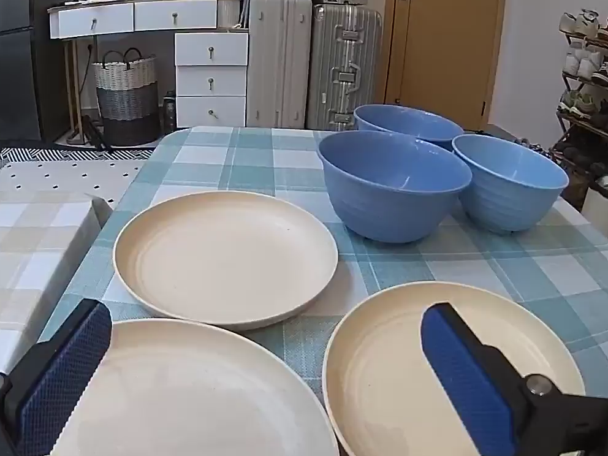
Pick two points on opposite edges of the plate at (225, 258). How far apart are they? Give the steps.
Physical size ≈ 24.2 cm
Edge pixels: (117, 238), (331, 276)
Size in the image = sqrt((331 - 117)^2 + (276 - 238)^2) = 217 px
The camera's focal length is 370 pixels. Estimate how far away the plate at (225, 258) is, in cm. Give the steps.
Distance from the camera = focal length * physical size / size in the image = 370 * 24.2 / 217 = 41.3 cm
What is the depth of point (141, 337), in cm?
28.6
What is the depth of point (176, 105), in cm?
247.8
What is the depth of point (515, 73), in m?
2.682
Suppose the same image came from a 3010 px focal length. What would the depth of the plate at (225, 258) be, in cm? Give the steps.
Distance from the camera = focal length * physical size / size in the image = 3010 * 24.2 / 217 = 335.7 cm
